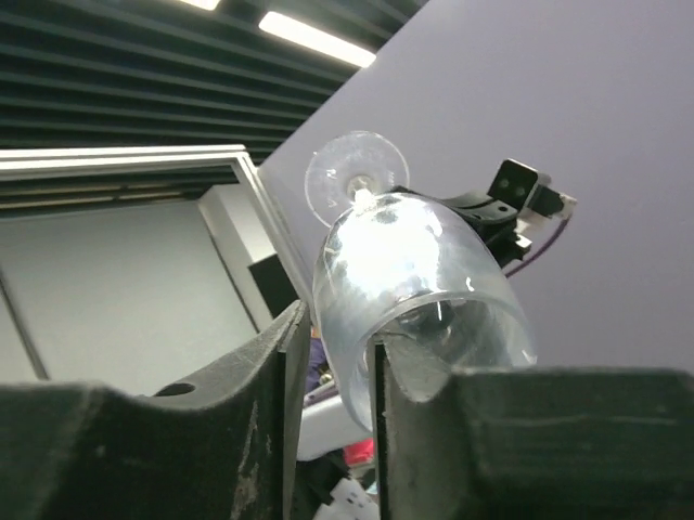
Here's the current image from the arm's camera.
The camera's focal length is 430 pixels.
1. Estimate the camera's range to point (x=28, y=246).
7.5 ft
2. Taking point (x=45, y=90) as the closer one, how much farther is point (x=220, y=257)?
4.4 ft
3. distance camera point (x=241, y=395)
0.2 ft
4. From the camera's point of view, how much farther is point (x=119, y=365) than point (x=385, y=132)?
5.3 ft
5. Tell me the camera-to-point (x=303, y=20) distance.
7.0 ft
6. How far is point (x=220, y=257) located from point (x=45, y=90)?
5.1 ft
